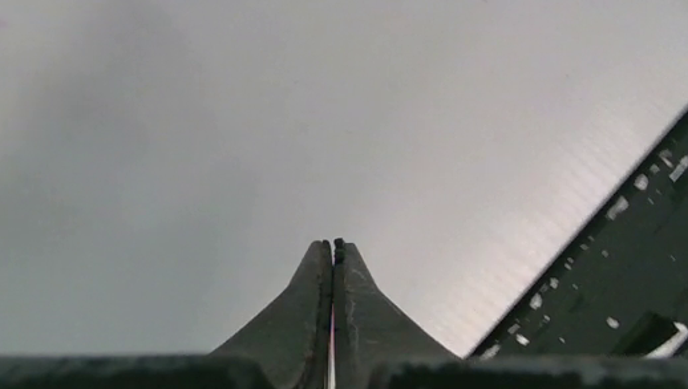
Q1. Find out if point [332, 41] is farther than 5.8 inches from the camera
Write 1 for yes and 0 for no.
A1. 1

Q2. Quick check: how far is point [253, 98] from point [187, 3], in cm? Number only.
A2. 5.1

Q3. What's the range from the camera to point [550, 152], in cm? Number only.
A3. 24.2

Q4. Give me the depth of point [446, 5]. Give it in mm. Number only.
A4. 241

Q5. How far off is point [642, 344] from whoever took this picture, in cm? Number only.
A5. 24.2

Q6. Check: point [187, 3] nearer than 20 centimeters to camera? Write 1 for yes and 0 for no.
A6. 0

